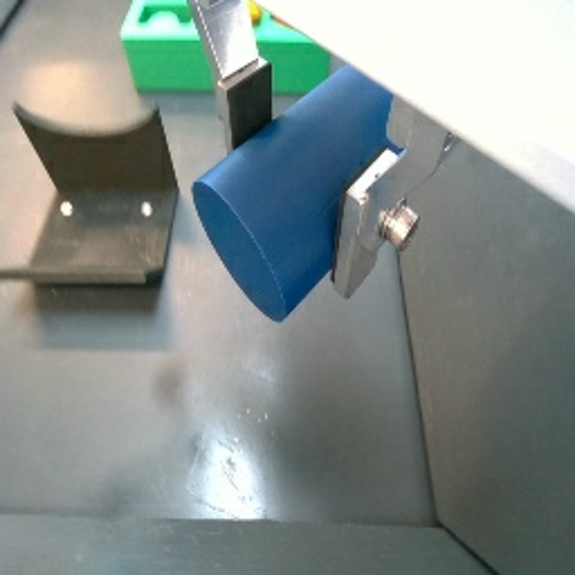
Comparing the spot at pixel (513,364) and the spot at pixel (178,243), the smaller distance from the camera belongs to the spot at pixel (513,364).
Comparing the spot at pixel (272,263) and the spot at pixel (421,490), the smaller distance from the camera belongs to the spot at pixel (272,263).
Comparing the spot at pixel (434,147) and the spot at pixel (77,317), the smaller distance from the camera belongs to the spot at pixel (434,147).
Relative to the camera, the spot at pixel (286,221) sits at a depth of 0.110 m.
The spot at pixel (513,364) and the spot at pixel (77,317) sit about 0.318 m from each other.
